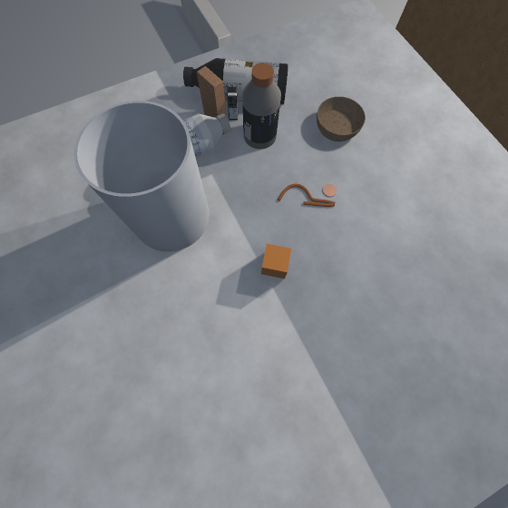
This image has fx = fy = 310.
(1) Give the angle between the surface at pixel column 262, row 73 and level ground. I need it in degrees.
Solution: 1
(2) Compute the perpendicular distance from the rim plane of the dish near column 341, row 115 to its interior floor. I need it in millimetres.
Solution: 23
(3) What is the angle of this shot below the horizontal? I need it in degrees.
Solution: 71
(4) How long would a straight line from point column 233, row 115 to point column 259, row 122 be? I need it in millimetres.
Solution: 90
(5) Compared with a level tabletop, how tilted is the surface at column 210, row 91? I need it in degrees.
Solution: 89
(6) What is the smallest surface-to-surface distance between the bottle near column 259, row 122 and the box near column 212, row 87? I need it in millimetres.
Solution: 36
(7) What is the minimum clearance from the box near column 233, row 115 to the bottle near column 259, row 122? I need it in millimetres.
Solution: 22
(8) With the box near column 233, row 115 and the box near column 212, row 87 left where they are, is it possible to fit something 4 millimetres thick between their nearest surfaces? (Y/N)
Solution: Y
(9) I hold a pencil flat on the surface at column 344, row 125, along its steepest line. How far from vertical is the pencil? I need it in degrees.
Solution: 90
